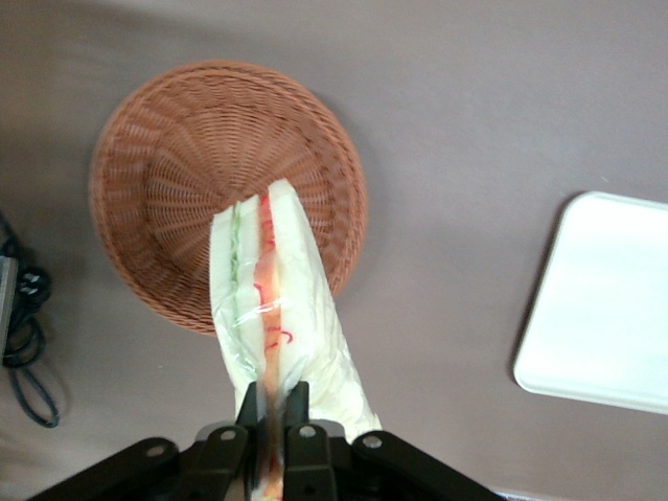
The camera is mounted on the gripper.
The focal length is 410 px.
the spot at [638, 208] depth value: 473 mm.
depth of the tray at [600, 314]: 507 mm.
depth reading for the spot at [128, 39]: 439 mm.
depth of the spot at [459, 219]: 482 mm.
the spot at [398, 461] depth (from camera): 99 mm.
